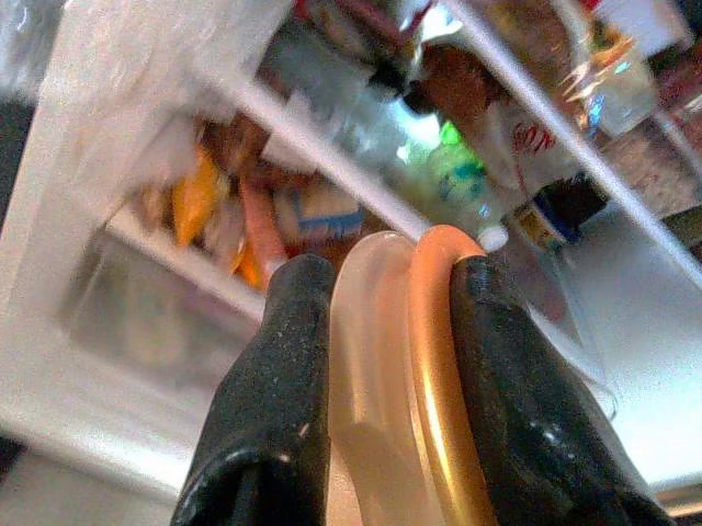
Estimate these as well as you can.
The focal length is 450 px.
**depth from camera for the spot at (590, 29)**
It's about 29.4 cm away.

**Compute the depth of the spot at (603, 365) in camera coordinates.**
56.5 cm or so.

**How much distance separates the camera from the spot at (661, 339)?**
The depth is 52.6 cm.

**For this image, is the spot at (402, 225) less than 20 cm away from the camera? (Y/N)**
N.

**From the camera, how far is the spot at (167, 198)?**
The camera is 49.8 cm from the spot at (167, 198).

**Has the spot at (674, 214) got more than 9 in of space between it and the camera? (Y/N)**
Y.

